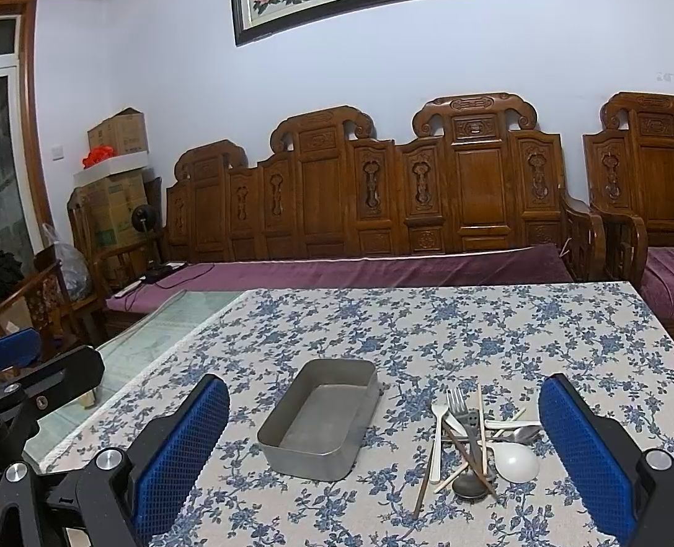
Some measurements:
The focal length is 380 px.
Question: Could you check which is nearer to the camera, the empty grey metal tin at x=320, y=426 or the white spoon at x=516, y=461? Tell me briefly.
Answer: It's the white spoon.

Question: Depth-wise, which is further back, the metal fork at x=456, y=403 or the point at x=549, y=215? Tell me briefly.
Answer: It's the point at x=549, y=215.

Question: Is the point at x=305, y=477 less than 0.2 meters out from the lens? Reply YES or NO.
Answer: NO

Question: What's the distance to the point at x=457, y=235 from the camera position, in metres? Tell me briefly.
Answer: Around 1.50 meters.

Question: How far away does the point at x=415, y=239 sit from the point where this was shot, in metres? Tell me briefly.
Answer: Looks like 1.58 meters.

Question: Compare the depth of the point at x=336, y=423 and the point at x=337, y=222; which is closer to the camera? Tell me briefly.
Answer: It looks like the point at x=336, y=423 is nearer.

Question: Camera distance of the point at x=498, y=484, in metres? Tell me briefly.
Answer: I'd estimate 0.37 meters.

